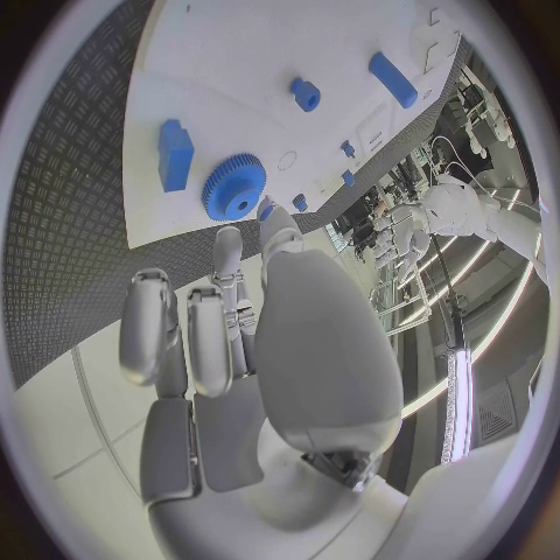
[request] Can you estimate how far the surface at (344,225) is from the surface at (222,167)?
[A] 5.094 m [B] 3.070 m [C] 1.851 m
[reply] C
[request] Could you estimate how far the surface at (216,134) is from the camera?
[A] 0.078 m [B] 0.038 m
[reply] A
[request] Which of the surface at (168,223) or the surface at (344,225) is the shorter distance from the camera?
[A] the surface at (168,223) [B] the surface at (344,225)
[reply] A
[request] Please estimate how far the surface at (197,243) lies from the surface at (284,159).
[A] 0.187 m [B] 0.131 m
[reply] B
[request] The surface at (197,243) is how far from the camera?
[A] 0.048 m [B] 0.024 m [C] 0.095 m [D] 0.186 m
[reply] D
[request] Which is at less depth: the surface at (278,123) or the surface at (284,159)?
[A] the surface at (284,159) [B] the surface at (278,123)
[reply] B
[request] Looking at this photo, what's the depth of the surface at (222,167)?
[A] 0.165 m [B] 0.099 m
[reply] B
